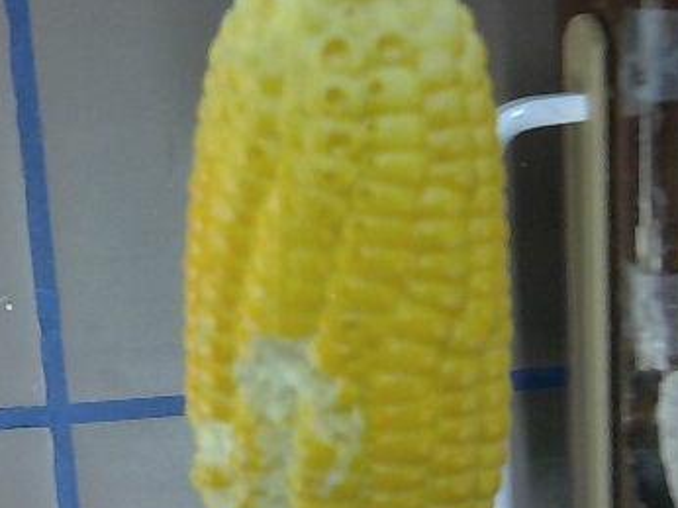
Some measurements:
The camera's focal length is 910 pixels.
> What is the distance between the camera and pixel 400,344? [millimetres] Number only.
106
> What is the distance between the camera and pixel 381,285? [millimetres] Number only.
104
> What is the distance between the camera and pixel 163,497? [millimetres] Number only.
435
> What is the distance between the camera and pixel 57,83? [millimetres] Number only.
383
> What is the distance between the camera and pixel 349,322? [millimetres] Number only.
105
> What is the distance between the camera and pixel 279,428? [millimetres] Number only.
110
